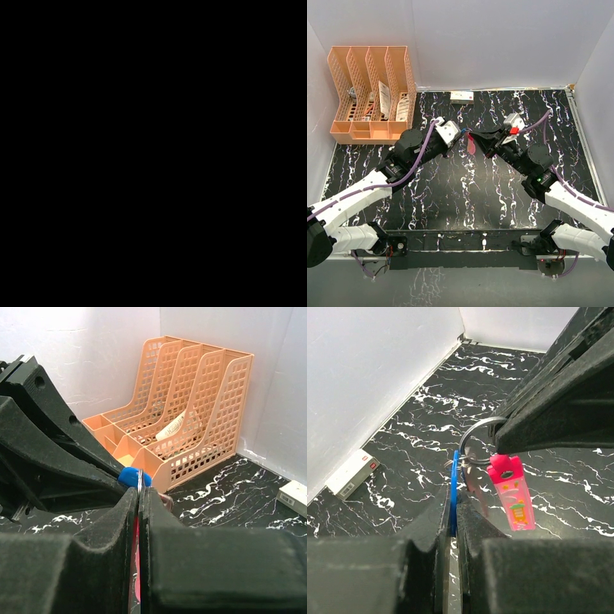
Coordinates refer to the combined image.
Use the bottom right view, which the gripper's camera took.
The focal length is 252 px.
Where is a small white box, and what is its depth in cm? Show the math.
Pixel: (352, 474)
Endpoints: (333, 492), (370, 455)
Size in the image = sqrt((370 - 333)^2 + (492 - 455)^2) = 52 px
Actual size ≈ 11.0 cm
Depth = focal length * actual size / size in the image = 252 * 11.0 / 52 = 53.3 cm
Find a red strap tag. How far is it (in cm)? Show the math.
Pixel: (513, 499)
Endpoints: (499, 495), (527, 488)
Size in the image = sqrt((527 - 499)^2 + (495 - 488)^2) = 29 px
Actual size ≈ 1.6 cm
Depth = focal length * actual size / size in the image = 252 * 1.6 / 29 = 13.9 cm
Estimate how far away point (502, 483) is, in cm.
13.3
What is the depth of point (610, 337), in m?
0.089
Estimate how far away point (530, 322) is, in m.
0.660
